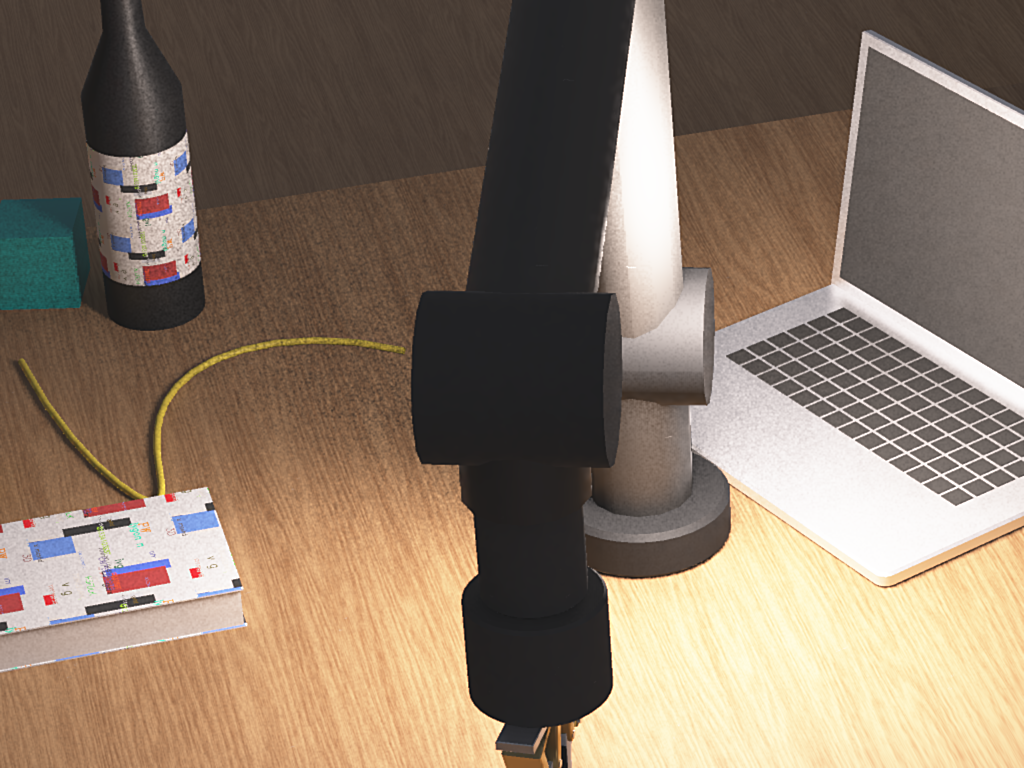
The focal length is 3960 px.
Is the separation between the cube at column 42, row 253 and the camera under 5.7 metres? -> Yes.
What is the distance between the camera and the laptop at column 894, row 340? -> 2.93 metres.
Can you tell how far the spot at pixel column 510, row 583 is from the camera? -> It's about 2.15 metres away.
Which is the far one, the spot at pixel column 270, row 246 or the spot at pixel column 792, row 683? -> That would be the spot at pixel column 270, row 246.
Need the farther of the spot at pixel column 707, row 138 and the spot at pixel column 197, row 170 from the camera. -> Looks like the spot at pixel column 197, row 170.
Guess how far the spot at pixel column 977, row 360 is from the lens. -> The camera is 2.89 metres from the spot at pixel column 977, row 360.
